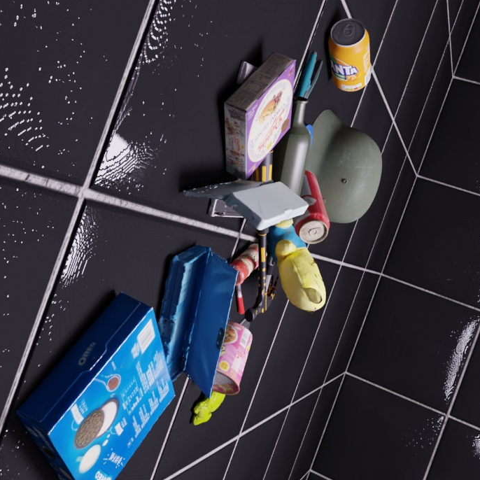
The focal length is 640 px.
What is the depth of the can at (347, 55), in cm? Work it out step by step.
Edges: (346, 18), (352, 92)
Physical size ~ 14.8 cm
Size in pixels = sqrt((352 - 346)**2 + (92 - 18)**2) = 74 px
Distance from the camera = focal length * physical size / size in pixels = 640 * 14.8 / 74 = 128.0 cm
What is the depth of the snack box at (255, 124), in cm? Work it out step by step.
Edges: (296, 65), (225, 157)
Physical size ~ 18.0 cm
Size in pixels = sqrt((296 - 225)**2 + (157 - 65)**2) = 116 px
Distance from the camera = focal length * physical size / size in pixels = 640 * 18.0 / 116 = 99.3 cm
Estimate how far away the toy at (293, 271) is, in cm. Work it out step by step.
Edges: (279, 224), (313, 312)
Physical size ~ 18.9 cm
Size in pixels = sqrt((313 - 279)**2 + (312 - 224)**2) = 94 px
Distance from the camera = focal length * physical size / size in pixels = 640 * 18.9 / 94 = 128.7 cm
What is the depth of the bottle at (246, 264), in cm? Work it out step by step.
Edges: (257, 244), (235, 285)
Physical size ~ 8.6 cm
Size in pixels = sqrt((257 - 235)**2 + (285 - 244)**2) = 47 px
Distance from the camera = focal length * physical size / size in pixels = 640 * 8.6 / 47 = 117.1 cm
